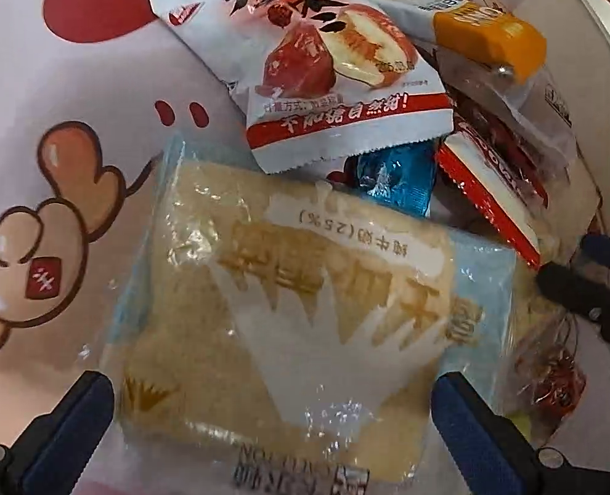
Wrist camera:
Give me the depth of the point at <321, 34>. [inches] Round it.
5 inches from the camera.
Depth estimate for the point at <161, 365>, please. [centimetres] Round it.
11 centimetres from the camera.
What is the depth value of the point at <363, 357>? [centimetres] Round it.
Roughly 12 centimetres.
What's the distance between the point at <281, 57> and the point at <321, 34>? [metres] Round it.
It comes to 0.02 metres.
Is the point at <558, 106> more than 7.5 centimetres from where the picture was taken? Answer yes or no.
yes
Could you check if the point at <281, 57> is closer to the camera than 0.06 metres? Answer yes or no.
no
